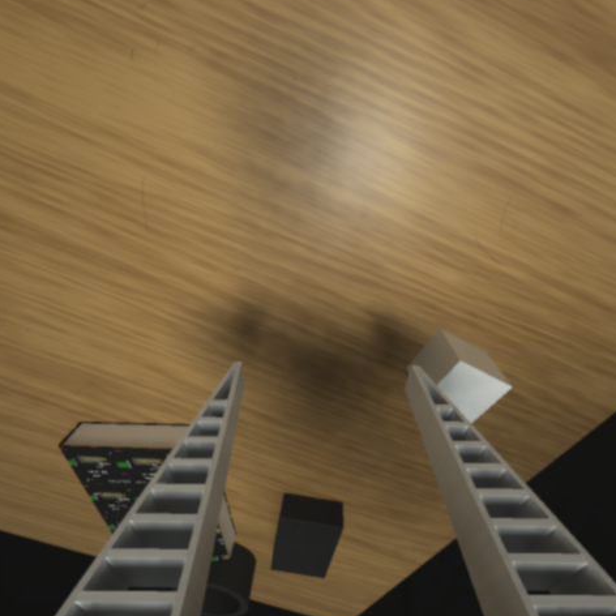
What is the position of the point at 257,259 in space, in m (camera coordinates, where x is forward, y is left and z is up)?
(0.219, 0.035, 0.033)

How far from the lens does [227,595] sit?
0.39m

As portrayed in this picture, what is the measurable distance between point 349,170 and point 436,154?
50mm

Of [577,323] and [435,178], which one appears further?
[577,323]

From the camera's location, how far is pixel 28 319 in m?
0.25

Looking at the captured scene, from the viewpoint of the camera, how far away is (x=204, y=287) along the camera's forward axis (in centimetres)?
23.1

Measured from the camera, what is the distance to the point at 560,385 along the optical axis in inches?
9.80

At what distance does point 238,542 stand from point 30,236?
0.40m

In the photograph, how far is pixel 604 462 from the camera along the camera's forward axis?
4.614 feet

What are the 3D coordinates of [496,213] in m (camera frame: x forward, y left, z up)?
(0.197, -0.115, 0.057)

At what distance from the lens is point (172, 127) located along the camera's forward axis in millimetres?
187

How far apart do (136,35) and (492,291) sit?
258mm

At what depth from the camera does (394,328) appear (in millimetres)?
236

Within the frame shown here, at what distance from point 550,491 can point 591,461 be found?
24.9 cm

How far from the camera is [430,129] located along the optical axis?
18.1 centimetres

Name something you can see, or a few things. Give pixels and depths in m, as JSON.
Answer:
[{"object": "cube", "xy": [462, 373], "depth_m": 0.201}, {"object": "box", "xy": [307, 535], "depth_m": 0.317}, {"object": "book", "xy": [128, 469], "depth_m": 0.284}]
